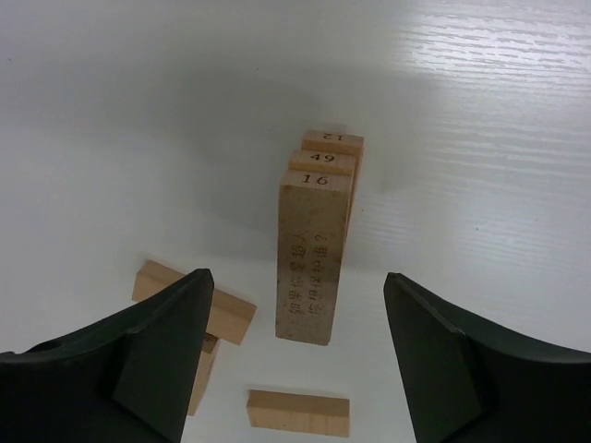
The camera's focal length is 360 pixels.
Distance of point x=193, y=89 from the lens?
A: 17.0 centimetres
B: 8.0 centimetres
A
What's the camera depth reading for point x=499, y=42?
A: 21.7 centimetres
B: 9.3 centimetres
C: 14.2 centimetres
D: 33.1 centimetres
C
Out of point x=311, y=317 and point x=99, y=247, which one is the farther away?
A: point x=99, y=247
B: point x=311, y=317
A
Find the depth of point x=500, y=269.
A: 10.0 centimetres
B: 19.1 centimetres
B
